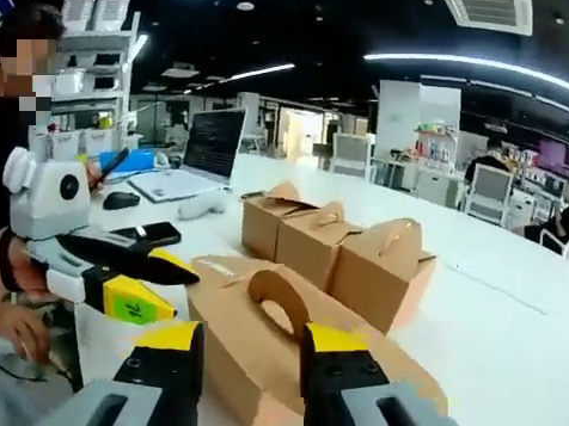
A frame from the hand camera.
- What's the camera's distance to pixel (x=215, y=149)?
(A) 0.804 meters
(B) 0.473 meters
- A
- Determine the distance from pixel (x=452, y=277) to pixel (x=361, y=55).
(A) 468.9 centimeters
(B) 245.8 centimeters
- A
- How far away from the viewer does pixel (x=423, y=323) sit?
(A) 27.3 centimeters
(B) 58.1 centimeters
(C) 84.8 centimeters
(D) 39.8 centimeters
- A
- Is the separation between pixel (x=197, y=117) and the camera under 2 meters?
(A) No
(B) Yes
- B
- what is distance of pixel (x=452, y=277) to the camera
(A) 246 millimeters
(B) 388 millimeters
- B
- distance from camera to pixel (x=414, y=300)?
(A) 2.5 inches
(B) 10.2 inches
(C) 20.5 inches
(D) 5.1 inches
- B
